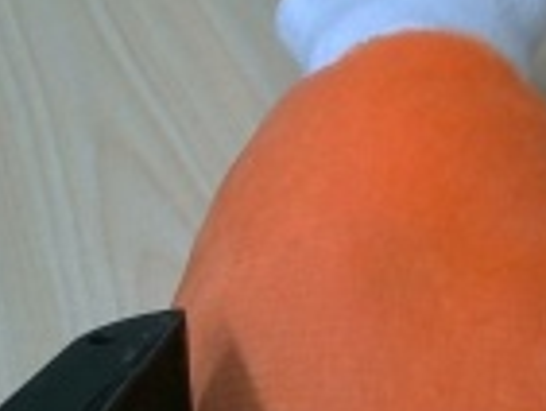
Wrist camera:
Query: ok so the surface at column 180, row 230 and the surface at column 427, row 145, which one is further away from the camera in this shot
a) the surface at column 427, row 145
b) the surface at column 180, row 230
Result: b) the surface at column 180, row 230
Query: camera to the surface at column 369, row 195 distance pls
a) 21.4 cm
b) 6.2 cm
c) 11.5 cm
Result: c) 11.5 cm
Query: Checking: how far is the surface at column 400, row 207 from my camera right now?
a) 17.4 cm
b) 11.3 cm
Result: b) 11.3 cm
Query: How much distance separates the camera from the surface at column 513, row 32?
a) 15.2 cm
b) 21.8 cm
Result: a) 15.2 cm
